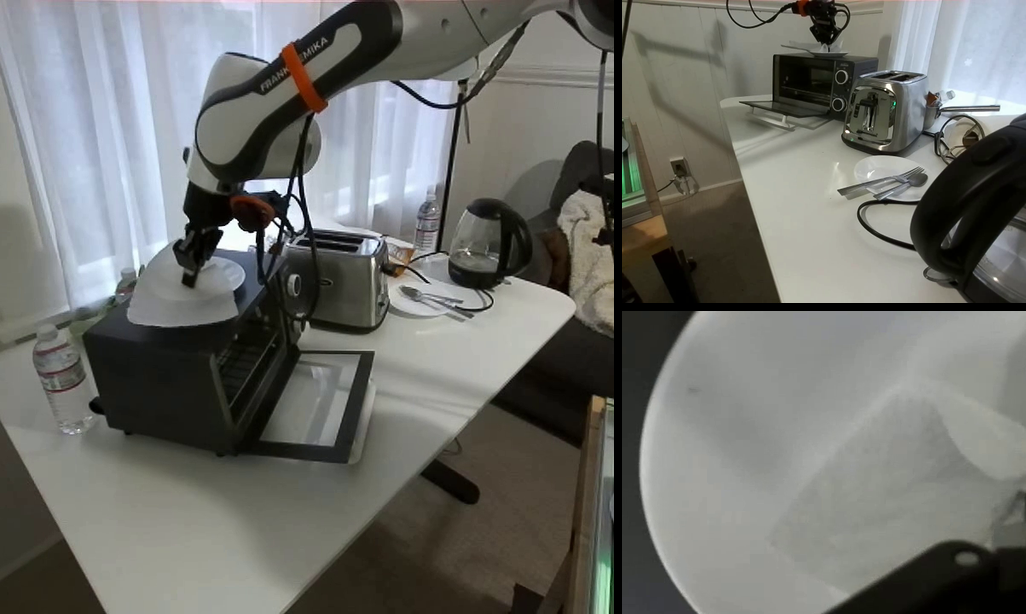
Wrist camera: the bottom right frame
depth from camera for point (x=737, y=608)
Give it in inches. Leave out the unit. 7.5
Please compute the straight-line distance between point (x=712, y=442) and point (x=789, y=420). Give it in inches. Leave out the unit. 0.7
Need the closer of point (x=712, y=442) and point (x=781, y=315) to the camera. point (x=781, y=315)
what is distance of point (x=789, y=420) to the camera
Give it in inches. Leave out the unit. 6.2
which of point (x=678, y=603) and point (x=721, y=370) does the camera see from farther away point (x=678, y=603)
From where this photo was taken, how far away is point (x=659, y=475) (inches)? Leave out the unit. 6.2
